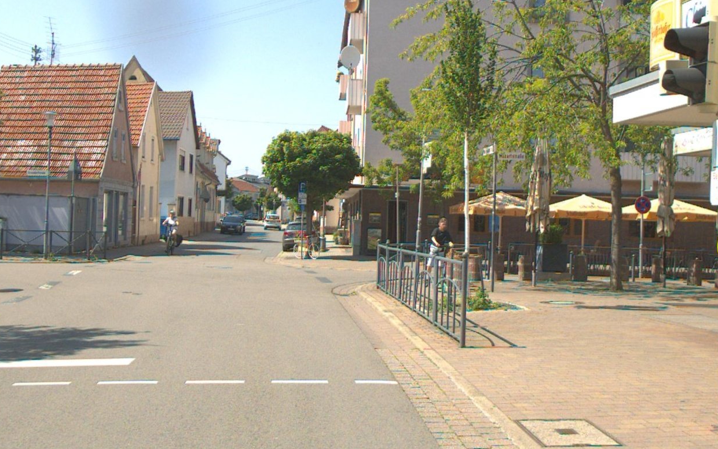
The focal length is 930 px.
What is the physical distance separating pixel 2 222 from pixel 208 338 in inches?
947

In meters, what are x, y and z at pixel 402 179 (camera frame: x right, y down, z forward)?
(1.86, -1.82, 39.88)

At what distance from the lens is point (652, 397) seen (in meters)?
7.65

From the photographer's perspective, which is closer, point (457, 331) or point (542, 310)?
point (457, 331)

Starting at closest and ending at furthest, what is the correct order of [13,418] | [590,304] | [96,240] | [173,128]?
[13,418], [590,304], [96,240], [173,128]

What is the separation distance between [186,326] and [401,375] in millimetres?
5176

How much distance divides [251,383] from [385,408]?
1.50 m

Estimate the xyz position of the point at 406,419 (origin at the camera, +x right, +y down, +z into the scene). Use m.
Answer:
(0.34, 1.36, 6.90)

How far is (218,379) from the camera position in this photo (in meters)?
8.49

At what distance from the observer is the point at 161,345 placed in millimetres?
11013

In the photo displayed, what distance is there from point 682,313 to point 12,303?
11589 millimetres

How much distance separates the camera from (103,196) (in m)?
37.7

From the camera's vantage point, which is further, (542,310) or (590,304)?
(590,304)

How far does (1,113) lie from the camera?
3416 cm

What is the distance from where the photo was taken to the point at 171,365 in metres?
9.29

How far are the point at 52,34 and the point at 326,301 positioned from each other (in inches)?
1148

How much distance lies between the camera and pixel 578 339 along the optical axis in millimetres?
11305

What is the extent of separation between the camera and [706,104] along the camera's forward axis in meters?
6.57

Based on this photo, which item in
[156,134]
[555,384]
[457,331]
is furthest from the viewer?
[156,134]

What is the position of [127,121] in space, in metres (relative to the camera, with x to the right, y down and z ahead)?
(-10.42, -4.39, 41.70)

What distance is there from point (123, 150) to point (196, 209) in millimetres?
25895

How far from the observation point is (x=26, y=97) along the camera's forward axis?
40.2 m

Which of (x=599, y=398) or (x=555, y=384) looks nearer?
(x=599, y=398)
